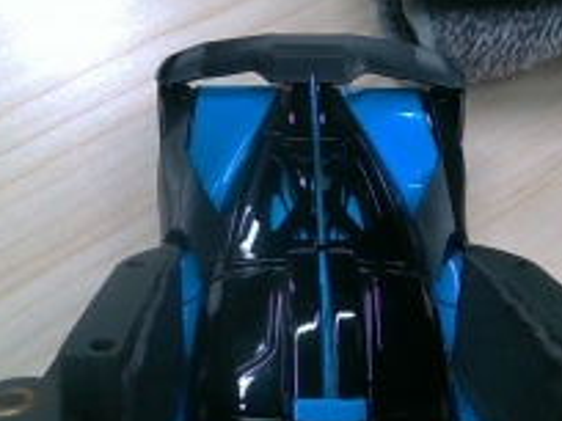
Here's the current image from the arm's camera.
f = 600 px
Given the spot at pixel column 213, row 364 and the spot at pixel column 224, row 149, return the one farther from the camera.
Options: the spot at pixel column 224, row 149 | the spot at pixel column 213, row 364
the spot at pixel column 224, row 149
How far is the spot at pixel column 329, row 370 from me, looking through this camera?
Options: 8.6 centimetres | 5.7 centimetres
8.6 centimetres
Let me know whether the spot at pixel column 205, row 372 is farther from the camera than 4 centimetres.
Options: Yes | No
Yes
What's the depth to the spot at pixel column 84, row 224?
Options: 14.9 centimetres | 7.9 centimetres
14.9 centimetres
